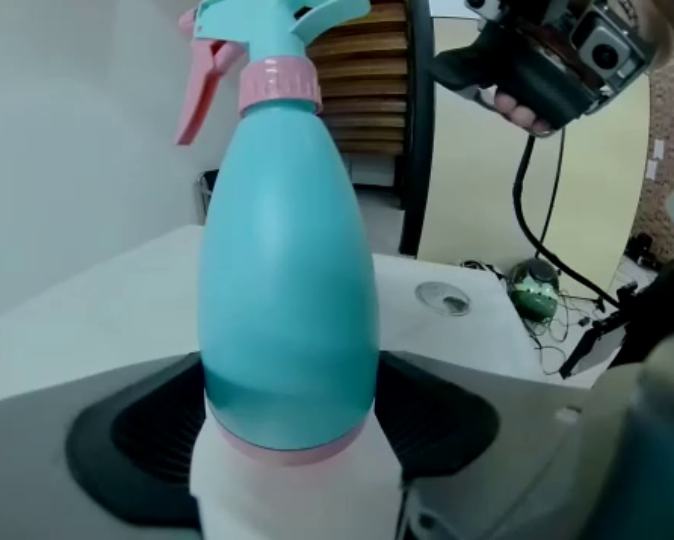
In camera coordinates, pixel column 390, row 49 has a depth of 1.374 m.
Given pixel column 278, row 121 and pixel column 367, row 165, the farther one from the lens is pixel column 367, row 165.
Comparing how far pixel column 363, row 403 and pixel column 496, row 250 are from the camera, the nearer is pixel column 363, row 403.
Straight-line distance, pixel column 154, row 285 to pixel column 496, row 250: 1.851 m.
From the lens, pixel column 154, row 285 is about 0.239 m away.
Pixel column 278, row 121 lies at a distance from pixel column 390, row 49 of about 2.222 m.
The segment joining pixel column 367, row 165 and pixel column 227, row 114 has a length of 3.300 m.
